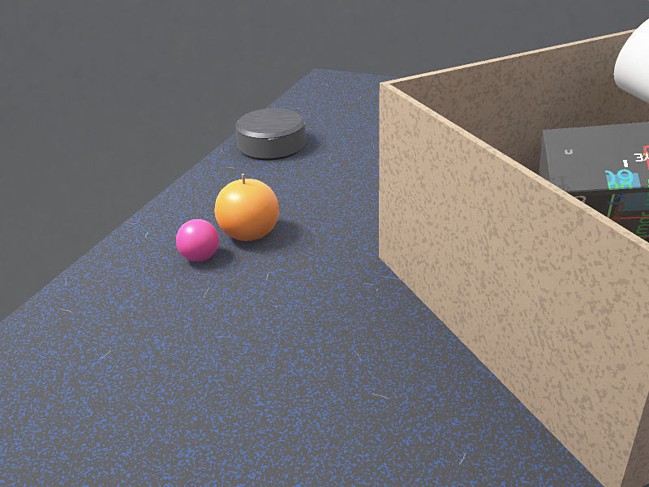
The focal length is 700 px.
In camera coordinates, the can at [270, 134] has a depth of 32.3 inches.
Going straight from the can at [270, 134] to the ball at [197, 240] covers 8.9 inches.
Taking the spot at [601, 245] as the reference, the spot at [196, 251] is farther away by 10.2 inches.
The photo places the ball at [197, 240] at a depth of 25.1 inches.
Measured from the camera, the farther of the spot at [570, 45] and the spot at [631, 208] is the spot at [570, 45].
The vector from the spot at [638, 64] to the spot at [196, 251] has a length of 16.4 inches.
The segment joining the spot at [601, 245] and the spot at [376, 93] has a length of 26.2 inches.
